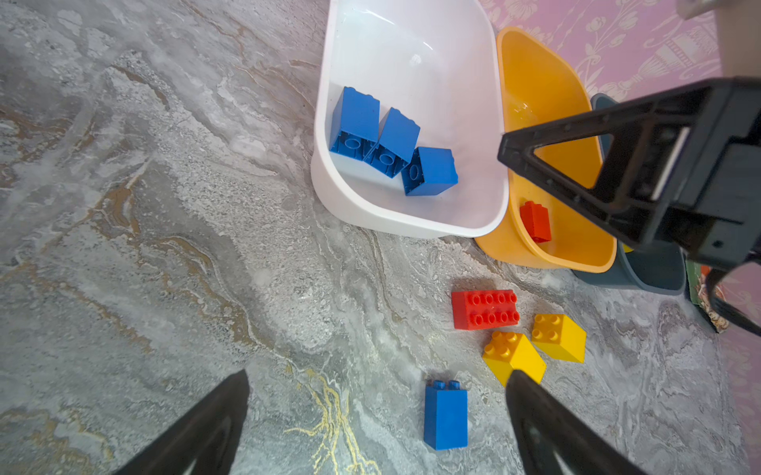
<question>Camera view: the blue lego at x=446, y=412 left or right of the gripper?</question>
<answer>right</answer>
<question>How much more must the gripper move forward for its fingers to be level with the small red lego at x=536, y=222, in centimeters?</question>
<answer>21.7</answer>
<question>How far must you still advance to be level with the blue lego at x=446, y=412, in centimeters?</question>
<answer>6.7</answer>
